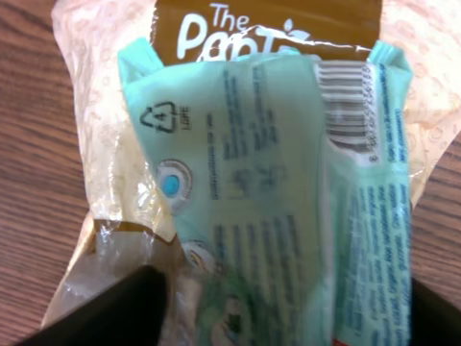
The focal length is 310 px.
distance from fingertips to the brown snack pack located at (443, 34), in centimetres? Approximately 10.3 centimetres
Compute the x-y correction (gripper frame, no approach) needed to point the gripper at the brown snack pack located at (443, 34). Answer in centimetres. Right: 6.1 centimetres and up: 6.8 centimetres
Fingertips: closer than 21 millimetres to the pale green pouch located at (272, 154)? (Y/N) N
